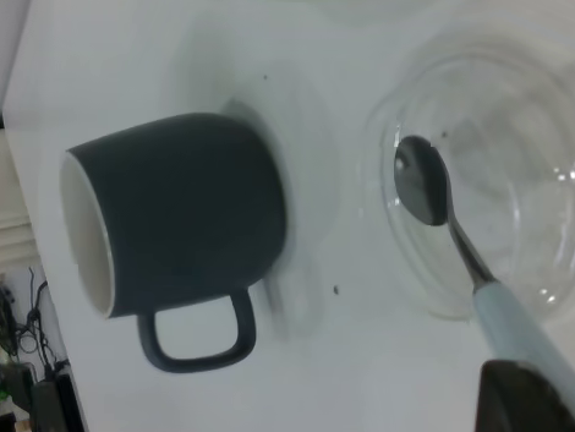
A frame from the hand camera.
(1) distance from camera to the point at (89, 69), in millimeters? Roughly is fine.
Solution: Approximately 564 mm
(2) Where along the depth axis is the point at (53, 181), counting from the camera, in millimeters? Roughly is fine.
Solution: Approximately 754 mm
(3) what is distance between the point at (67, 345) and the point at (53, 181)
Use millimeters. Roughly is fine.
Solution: Approximately 230 mm
